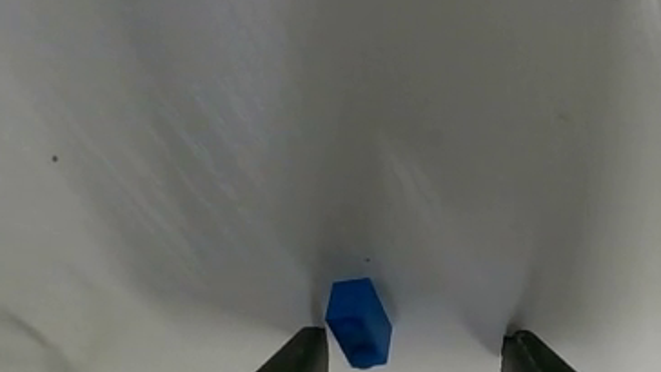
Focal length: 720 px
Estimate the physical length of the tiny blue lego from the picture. about 1.8 cm
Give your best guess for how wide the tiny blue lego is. about 1.1 cm
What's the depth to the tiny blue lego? about 13.6 cm
